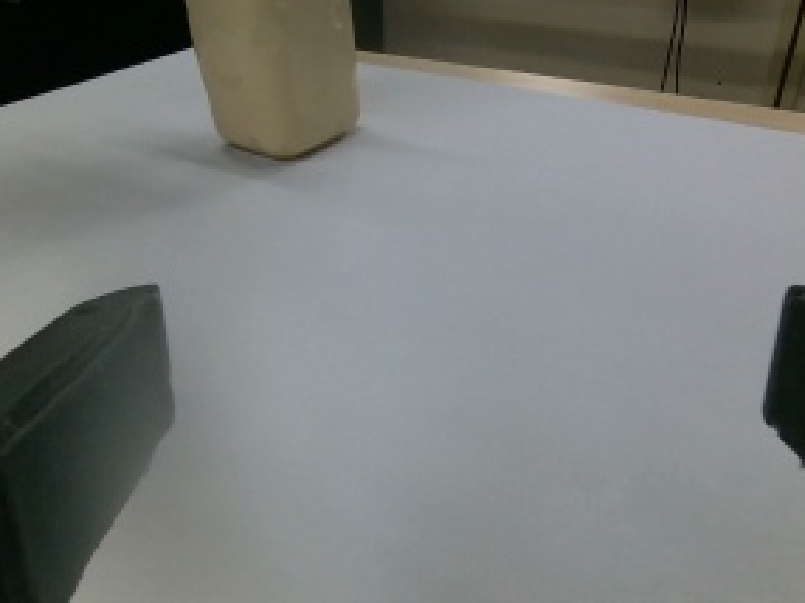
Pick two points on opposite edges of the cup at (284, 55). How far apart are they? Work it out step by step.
Real span ≈ 9.7 cm
Opposite edges: (201, 71), (353, 43)
Span in pixels = √((353 - 201)² + (71 - 43)²) = 155 px
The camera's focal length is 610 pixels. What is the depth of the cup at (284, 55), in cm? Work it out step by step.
Depth = focal length × real span / span in pixels = 610 × 9.7 / 155 = 38.2 cm
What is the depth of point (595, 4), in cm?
144.7
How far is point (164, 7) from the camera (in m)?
0.856
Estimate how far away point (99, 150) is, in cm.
43.2
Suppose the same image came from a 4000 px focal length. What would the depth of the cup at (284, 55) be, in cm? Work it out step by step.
Depth = focal length × real span / span in pixels = 4000 × 9.7 / 155 = 250.3 cm
